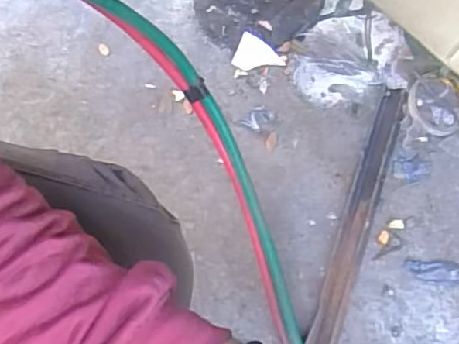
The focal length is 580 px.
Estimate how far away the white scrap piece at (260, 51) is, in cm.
79.7
